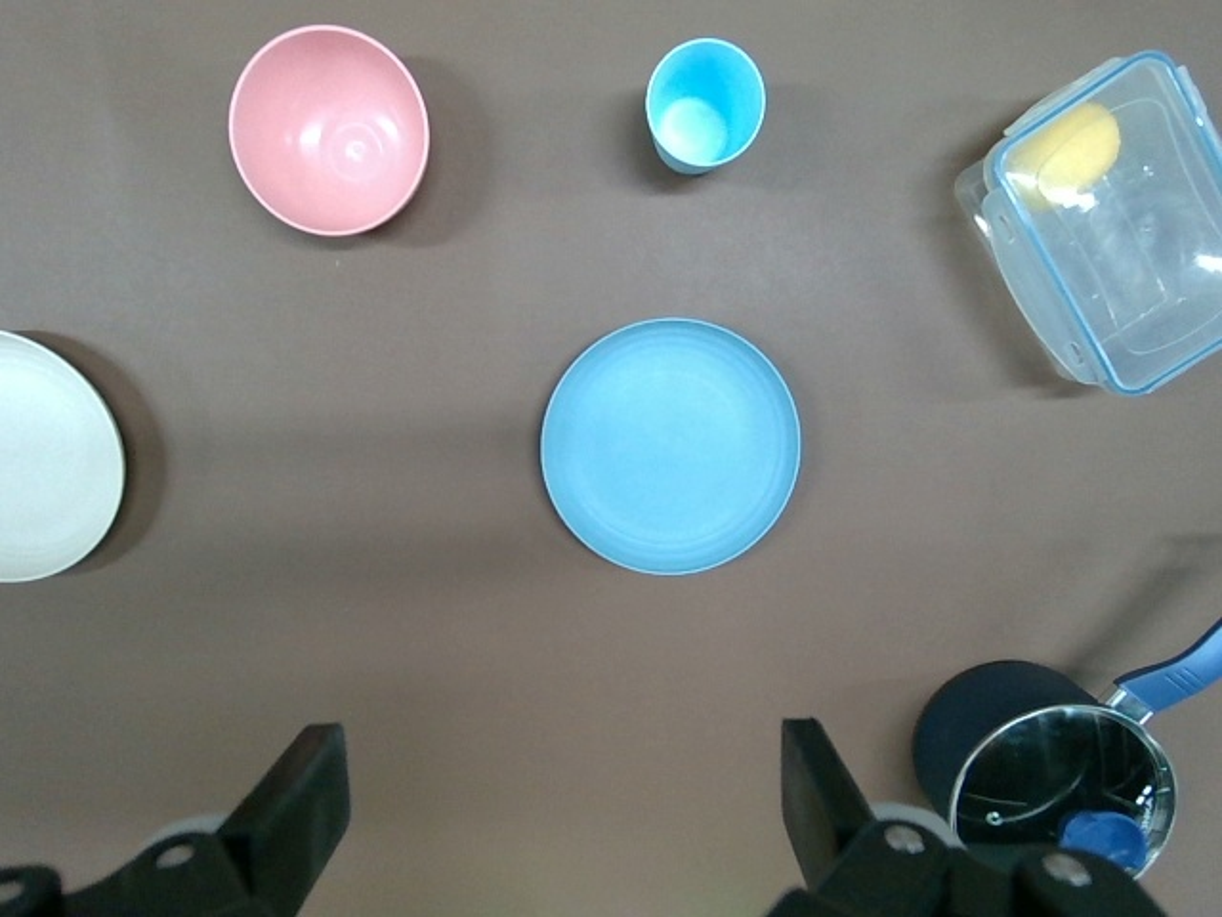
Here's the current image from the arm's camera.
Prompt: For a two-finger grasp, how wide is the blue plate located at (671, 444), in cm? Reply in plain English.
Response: The breadth of the blue plate located at (671, 444) is about 20.5 centimetres.

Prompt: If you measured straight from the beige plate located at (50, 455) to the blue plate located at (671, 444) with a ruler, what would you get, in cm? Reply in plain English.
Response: The straight-line distance between the beige plate located at (50, 455) and the blue plate located at (671, 444) is 48.0 centimetres.

